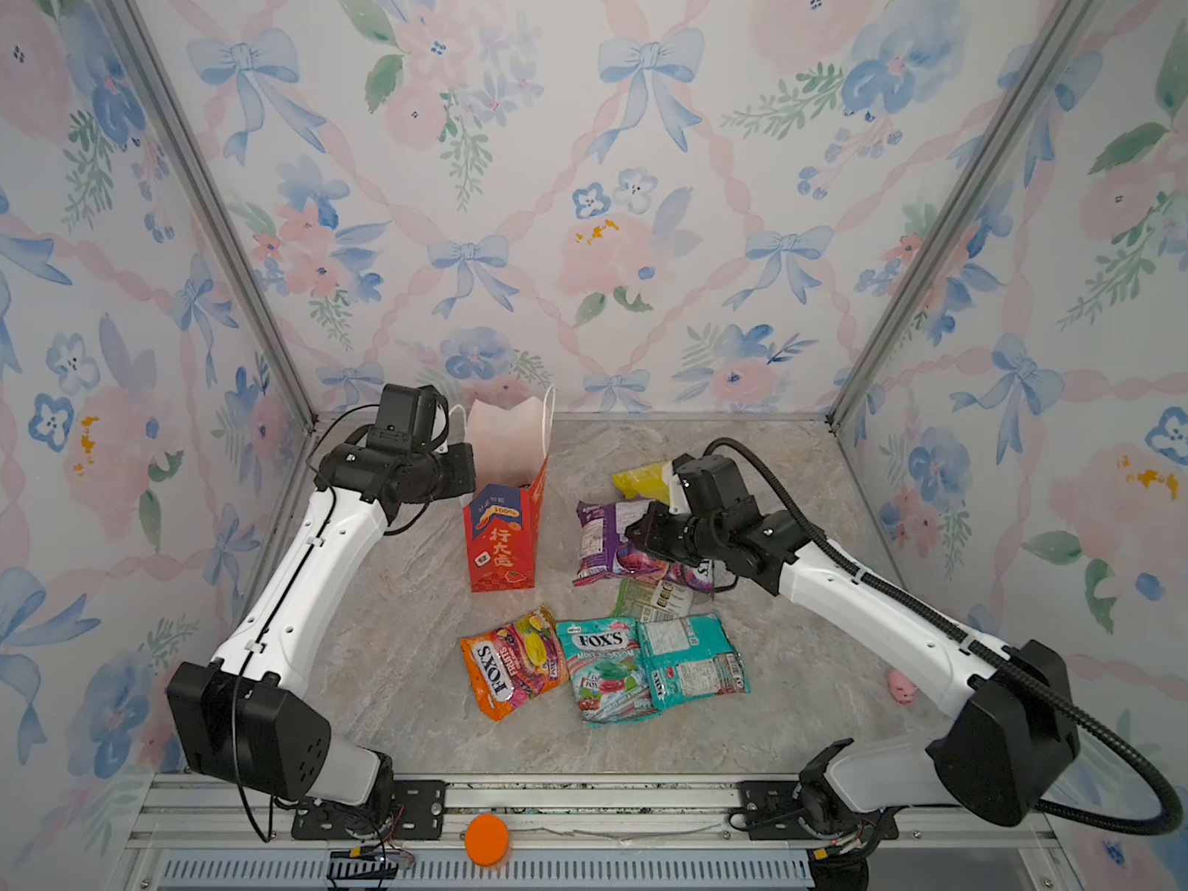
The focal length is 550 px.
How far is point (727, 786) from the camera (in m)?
0.790
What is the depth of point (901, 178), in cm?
87.8
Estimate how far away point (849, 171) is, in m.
0.872
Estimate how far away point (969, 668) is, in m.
0.438
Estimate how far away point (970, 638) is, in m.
0.455
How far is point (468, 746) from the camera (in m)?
0.811
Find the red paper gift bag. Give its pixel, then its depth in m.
(503, 513), 0.820 m
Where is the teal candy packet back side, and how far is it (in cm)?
(684, 657), 86.4 cm
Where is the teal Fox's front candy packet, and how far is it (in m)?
(607, 663), 0.858 m
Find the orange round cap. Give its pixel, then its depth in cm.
(489, 834), 65.3 cm
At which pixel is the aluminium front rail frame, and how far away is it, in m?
(604, 835), 0.735 m
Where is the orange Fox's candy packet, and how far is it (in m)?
(514, 664), 0.853 m
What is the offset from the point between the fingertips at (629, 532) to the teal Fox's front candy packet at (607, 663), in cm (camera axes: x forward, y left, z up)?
2.9, 2.9, -20.6
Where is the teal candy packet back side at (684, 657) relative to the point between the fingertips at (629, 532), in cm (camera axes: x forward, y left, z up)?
3.5, -9.2, -19.9
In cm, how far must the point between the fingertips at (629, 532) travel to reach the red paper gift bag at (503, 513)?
18.9
